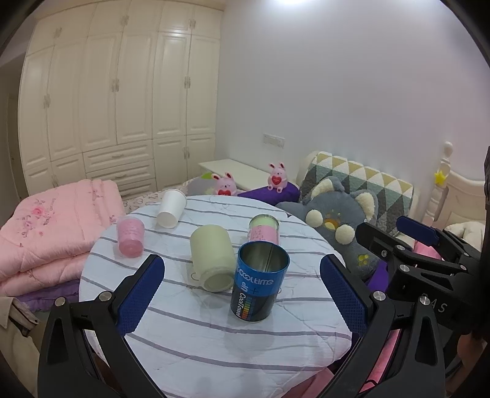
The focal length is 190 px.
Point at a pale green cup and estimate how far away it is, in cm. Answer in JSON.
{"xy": [211, 249], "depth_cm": 29.3}
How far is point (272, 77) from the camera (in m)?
1.318
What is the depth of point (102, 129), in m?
1.372
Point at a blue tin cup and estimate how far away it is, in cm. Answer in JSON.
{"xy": [262, 263], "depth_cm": 25.6}
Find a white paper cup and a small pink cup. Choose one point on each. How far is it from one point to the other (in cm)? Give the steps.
White paper cup: pixel (174, 200), depth ≈ 45.0 cm
Small pink cup: pixel (130, 228), depth ≈ 33.5 cm
Difference in the image plane ≈ 8.2 cm
Depth difference = 45.0 - 33.5 = 11.5 cm
Distance = √(difference in the image plane² + depth difference²) = √(8.2² + 11.5²) = 14.1 cm
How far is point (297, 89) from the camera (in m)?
1.186
